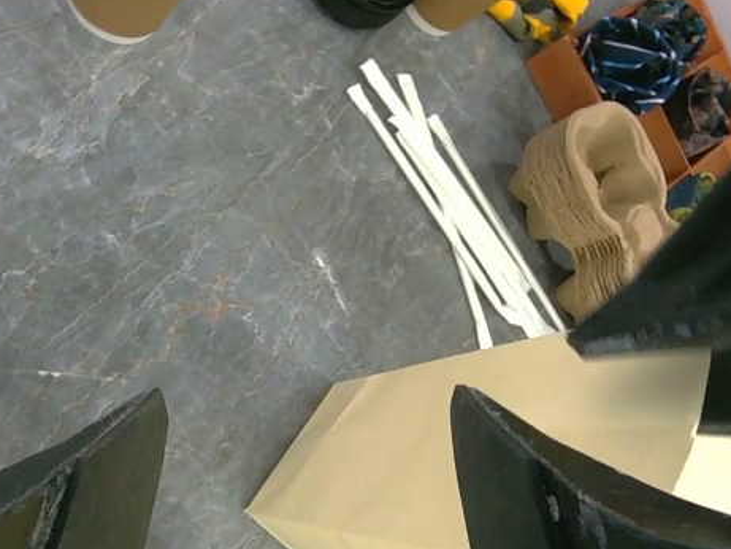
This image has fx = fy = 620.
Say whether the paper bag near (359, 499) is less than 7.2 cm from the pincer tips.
no
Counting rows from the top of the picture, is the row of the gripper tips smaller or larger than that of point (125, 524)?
smaller
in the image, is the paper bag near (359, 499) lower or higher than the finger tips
lower
